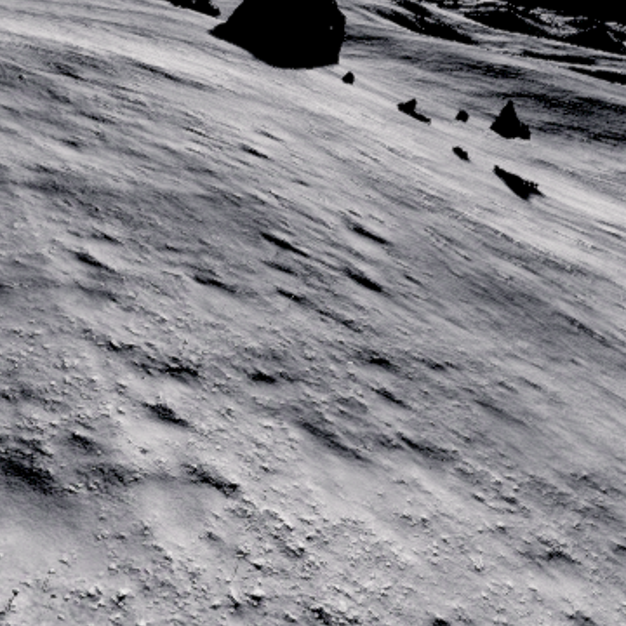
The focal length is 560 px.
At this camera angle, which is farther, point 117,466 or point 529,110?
point 529,110

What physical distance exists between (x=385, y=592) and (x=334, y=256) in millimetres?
8948

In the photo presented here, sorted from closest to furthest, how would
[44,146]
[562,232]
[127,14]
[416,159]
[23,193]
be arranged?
1. [23,193]
2. [44,146]
3. [562,232]
4. [416,159]
5. [127,14]

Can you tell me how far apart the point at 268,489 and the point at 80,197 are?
823cm

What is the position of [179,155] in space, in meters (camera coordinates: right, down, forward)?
(-3.99, -4.63, 16.27)

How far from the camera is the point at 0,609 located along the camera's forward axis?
4304 millimetres

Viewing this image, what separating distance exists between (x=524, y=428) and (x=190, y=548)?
23.8 ft

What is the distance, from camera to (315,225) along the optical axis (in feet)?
49.7

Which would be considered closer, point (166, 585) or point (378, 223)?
point (166, 585)

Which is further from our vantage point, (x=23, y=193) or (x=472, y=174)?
(x=472, y=174)

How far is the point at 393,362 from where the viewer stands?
426 inches

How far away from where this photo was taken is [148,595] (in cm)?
490

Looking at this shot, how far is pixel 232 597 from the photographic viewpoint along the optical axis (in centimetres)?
524

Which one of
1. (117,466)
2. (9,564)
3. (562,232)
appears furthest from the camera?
(562,232)

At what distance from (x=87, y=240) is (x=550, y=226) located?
71.2ft

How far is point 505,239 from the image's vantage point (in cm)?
2052

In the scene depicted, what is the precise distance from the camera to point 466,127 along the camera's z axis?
64773 mm

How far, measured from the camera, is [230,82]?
31121mm

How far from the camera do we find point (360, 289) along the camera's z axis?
12946 mm

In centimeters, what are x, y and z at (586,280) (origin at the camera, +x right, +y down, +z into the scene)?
(896, -103, 1993)

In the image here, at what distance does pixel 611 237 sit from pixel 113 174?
1005 inches

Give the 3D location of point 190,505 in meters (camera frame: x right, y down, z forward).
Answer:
(-1.38, 2.14, 5.97)

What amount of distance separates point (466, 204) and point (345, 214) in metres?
8.36
